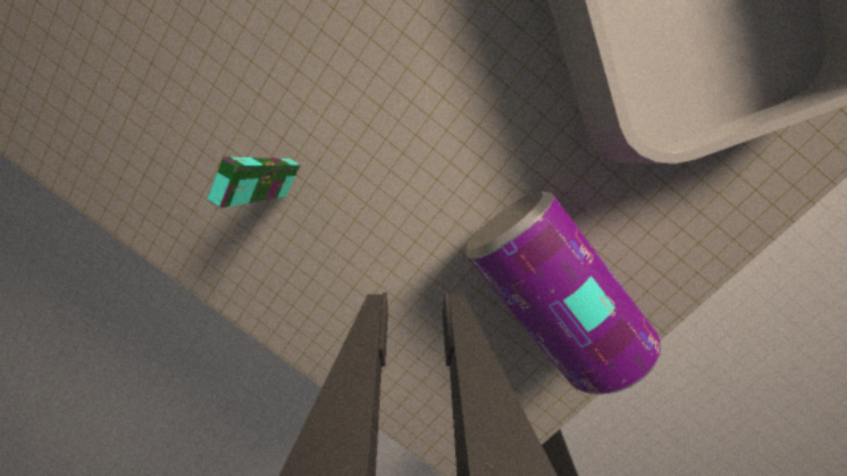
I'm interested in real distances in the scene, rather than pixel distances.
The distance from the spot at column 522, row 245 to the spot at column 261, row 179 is 17 cm.
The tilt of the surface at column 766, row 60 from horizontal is 0°.
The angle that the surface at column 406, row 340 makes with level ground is 0°.
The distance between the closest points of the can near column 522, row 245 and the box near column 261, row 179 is 14 cm.
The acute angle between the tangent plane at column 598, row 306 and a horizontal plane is 22°.
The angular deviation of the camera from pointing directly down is 14°.
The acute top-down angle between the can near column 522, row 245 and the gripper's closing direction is 50°.
